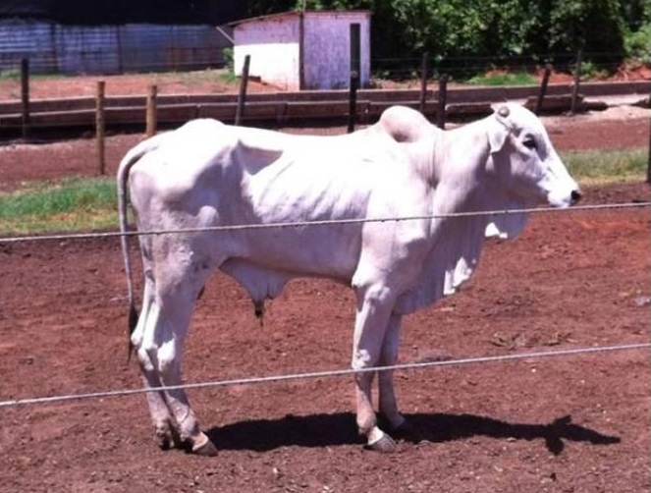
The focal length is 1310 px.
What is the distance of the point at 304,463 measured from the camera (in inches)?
259

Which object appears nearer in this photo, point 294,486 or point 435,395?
point 294,486

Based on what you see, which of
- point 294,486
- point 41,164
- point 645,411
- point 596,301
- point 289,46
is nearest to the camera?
point 294,486

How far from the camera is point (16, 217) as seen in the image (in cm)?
1339

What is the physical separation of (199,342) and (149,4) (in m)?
31.7

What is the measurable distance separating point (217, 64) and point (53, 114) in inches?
665

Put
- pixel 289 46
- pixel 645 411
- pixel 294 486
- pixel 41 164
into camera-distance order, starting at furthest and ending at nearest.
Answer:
1. pixel 289 46
2. pixel 41 164
3. pixel 645 411
4. pixel 294 486

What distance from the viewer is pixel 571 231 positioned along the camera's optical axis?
41.3 ft

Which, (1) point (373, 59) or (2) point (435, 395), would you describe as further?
(1) point (373, 59)

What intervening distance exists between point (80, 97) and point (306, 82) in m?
7.35

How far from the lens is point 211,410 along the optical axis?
24.8 feet

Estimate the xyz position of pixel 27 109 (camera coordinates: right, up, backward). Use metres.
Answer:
(-5.08, 2.33, -22.25)

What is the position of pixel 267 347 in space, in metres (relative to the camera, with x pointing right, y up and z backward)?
(-0.39, -0.68, -8.84)

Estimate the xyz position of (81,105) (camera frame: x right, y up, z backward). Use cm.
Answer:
(-459, 265, -2458)

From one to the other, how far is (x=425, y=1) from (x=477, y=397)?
30652mm

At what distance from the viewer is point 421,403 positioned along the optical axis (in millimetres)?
7711

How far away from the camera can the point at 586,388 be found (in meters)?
7.96

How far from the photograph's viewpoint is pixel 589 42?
38.4m

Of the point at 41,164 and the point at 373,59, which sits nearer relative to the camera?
the point at 41,164

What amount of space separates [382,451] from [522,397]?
1348 millimetres

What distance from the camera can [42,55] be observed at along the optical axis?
37.8 metres

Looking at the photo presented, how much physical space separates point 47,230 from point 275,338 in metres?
4.20

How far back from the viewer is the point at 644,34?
38625 mm
